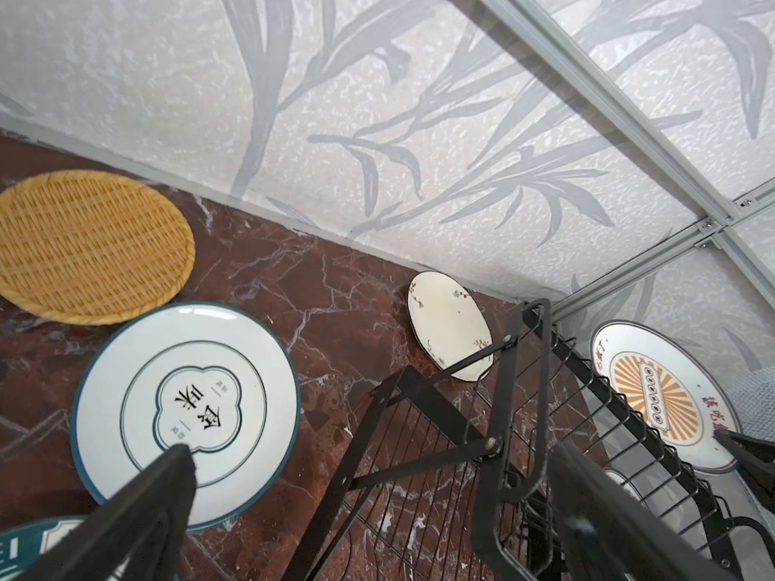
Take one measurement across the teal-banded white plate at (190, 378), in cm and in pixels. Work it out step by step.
Actual size ≈ 19.8 cm
Opposite edges: (82, 378), (293, 443)
Apparent size = √((293 − 82)² + (443 − 378)²) = 221 px
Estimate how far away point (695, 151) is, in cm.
58.7
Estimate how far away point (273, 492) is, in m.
0.36
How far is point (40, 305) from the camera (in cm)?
31.2
